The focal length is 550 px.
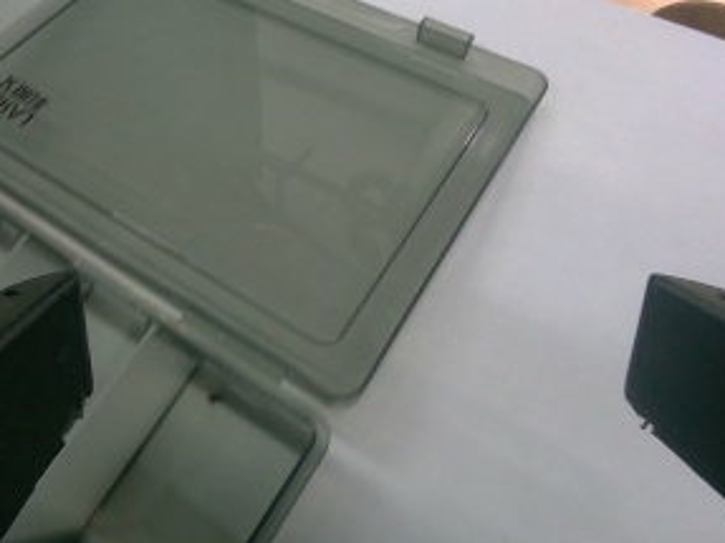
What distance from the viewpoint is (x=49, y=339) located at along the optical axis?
0.244ft

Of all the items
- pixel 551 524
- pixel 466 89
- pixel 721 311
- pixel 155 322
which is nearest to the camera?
pixel 721 311

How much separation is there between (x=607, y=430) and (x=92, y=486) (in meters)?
0.145

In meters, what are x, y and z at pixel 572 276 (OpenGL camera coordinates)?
(0.066, -0.001, -0.181)

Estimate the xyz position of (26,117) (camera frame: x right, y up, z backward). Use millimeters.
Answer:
(-127, 58, -194)

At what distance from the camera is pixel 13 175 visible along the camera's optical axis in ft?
0.581

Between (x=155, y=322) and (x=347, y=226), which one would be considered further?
(x=347, y=226)

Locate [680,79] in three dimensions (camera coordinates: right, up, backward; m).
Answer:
(0.112, 0.068, -0.205)

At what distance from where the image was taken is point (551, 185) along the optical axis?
7.56 inches

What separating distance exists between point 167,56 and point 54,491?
167 millimetres

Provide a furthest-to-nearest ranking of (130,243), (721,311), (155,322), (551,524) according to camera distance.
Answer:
(130,243), (551,524), (155,322), (721,311)

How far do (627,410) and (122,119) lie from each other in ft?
0.656

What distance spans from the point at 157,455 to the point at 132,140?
117 mm

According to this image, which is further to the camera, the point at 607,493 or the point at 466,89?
the point at 466,89

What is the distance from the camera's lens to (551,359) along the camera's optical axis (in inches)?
6.77

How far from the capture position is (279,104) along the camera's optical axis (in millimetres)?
205

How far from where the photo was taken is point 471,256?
0.603ft

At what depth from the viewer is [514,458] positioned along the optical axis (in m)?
0.163

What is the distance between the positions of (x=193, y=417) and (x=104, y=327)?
0.146 feet

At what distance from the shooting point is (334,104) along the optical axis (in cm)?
20.5

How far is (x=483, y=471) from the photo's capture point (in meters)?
0.161

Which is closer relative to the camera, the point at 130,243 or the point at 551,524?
the point at 551,524

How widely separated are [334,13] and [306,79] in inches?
1.34
